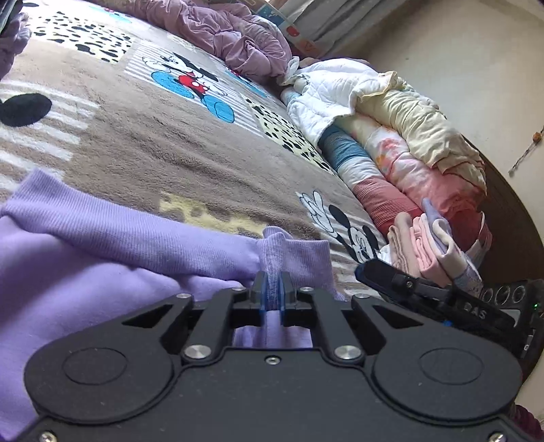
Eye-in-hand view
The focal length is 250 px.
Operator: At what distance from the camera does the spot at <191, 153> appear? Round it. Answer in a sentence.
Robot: From the lens, the spot at <191, 153> is about 0.26 metres away.
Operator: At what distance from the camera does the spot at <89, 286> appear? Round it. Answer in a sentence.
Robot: From the lens, the spot at <89, 286> is about 0.10 metres away.
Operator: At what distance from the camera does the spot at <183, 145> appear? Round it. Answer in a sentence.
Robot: From the lens, the spot at <183, 145> is about 0.26 metres away.
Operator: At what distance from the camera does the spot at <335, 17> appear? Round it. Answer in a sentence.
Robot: From the lens, the spot at <335, 17> is about 1.20 metres away.
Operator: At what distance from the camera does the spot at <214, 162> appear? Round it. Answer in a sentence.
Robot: From the lens, the spot at <214, 162> is about 0.29 metres away.
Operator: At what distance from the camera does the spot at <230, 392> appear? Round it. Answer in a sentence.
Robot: From the lens, the spot at <230, 392> is about 0.05 metres away.
